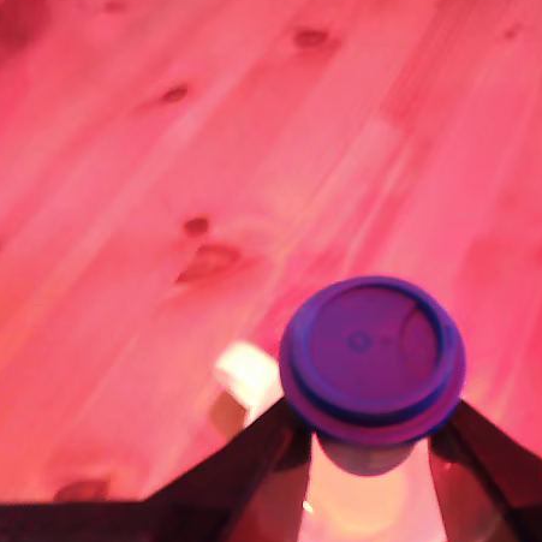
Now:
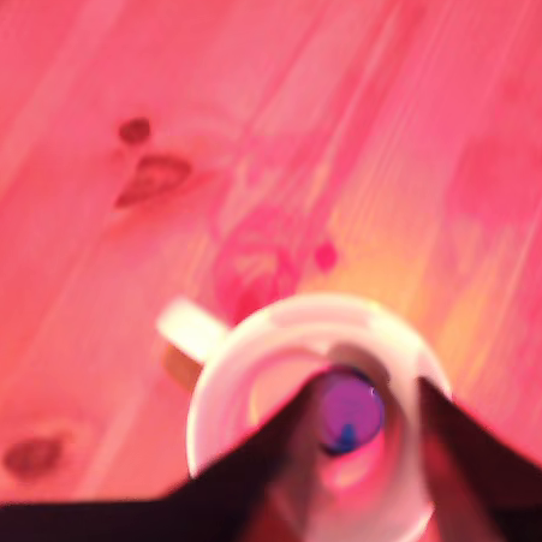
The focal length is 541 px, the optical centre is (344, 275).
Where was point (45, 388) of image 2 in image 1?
[97, 435]
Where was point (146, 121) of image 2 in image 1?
[206, 219]
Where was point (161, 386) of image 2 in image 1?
[200, 437]
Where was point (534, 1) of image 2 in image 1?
[524, 136]
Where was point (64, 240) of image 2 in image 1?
[129, 309]
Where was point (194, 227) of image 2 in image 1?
[238, 302]
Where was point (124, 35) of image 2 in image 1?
[195, 155]
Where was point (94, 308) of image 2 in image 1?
[148, 366]
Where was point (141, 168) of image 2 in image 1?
[199, 254]
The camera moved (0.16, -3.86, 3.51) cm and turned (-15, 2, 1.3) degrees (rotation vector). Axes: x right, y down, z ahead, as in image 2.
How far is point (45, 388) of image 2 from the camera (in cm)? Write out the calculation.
Match in image 1: (97, 435)
Lens distortion: small
With the camera's turn undone = (97, 435) rotated by (15, -2, -1.3) degrees = (87, 296)
Parallax in y = 296 - 388 = -92 px
Pixels from centre = 296 - 275 = 21 px
Depth = (focal length · move down - pixels from centre · move ahead) / parallax = (541 · (-3.86) - 21 · 3.51) / (-92) = (-2088.26 - 73.71) / (-92) = -2161.97 / (-92) = 23.5 cm
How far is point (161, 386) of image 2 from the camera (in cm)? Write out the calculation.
Match in image 1: (200, 437)
Lens distortion: small
With the camera's turn undone = (200, 437) rotated by (15, -2, -1.3) degrees = (188, 295)
Parallax in y = 295 - 386 = -91 px
Pixels from centre = 295 - 275 = 20 px
Depth = (focal length · move down - pixels from centre · move ahead) / parallax = (541 · (-3.86) - 20 · 3.51) / (-91) = (-2088.26 - 70.2) / (-91) = -2158.46 / (-91) = 23.7 cm
